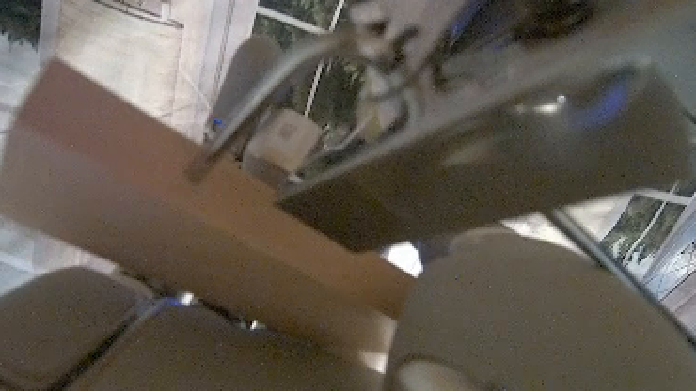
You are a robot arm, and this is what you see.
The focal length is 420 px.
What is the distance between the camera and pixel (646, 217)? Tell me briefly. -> It's about 64.6 cm away.
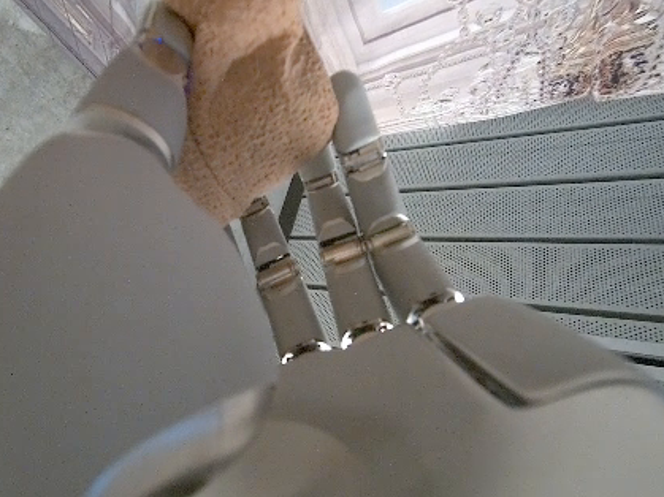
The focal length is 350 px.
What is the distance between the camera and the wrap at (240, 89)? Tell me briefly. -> It's about 10.6 cm away.
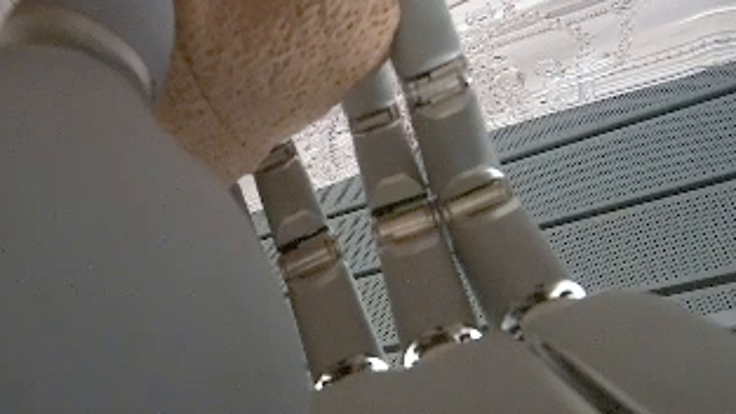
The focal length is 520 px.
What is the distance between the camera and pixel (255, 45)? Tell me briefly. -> It's about 11.2 cm away.
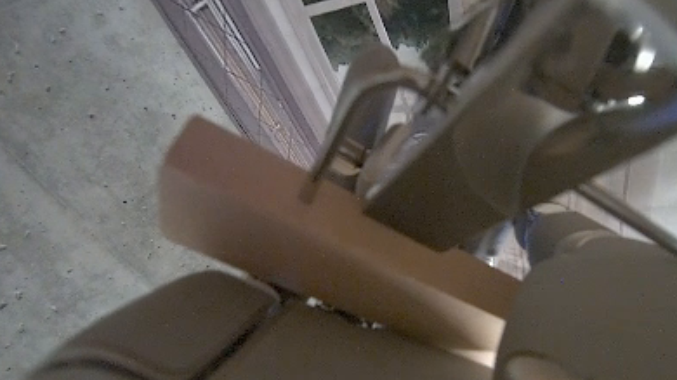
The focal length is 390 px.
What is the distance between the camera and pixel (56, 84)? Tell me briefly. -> It's about 56.9 cm away.
